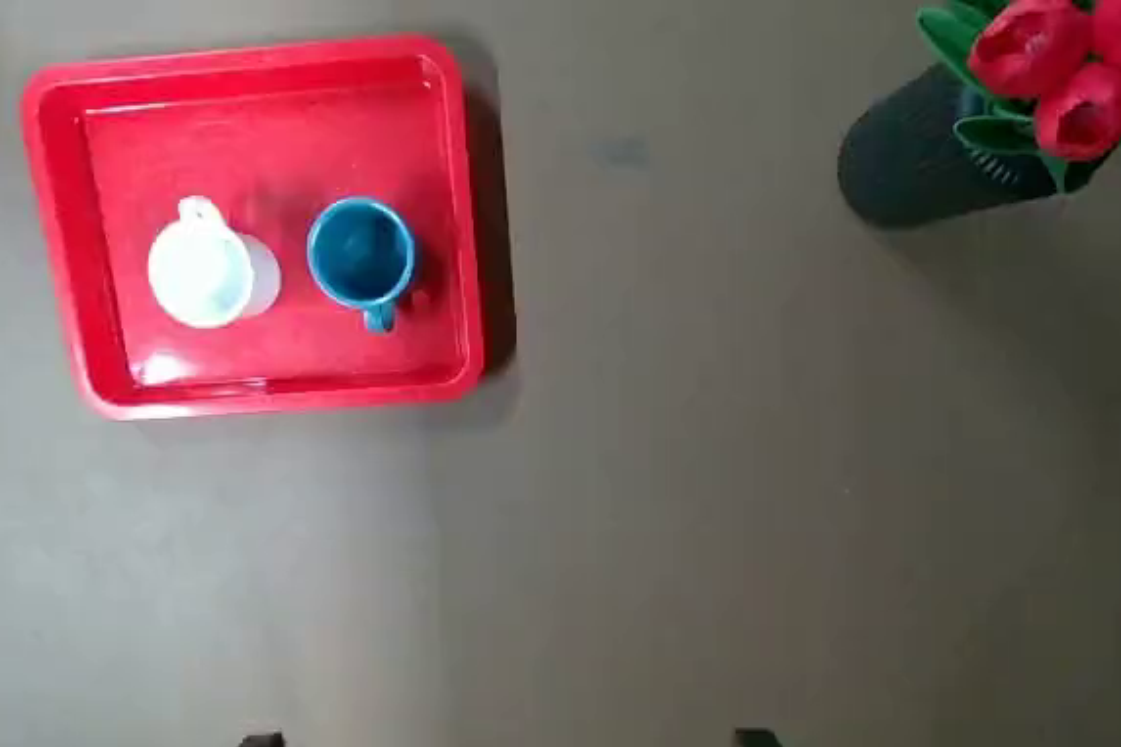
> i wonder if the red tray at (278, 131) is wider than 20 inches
no
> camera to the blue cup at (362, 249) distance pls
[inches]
approximately 23.0 inches
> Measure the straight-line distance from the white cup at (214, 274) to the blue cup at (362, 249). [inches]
approximately 4.3 inches
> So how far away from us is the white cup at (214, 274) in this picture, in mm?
approximately 550 millimetres
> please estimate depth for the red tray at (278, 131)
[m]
approximately 0.579 metres
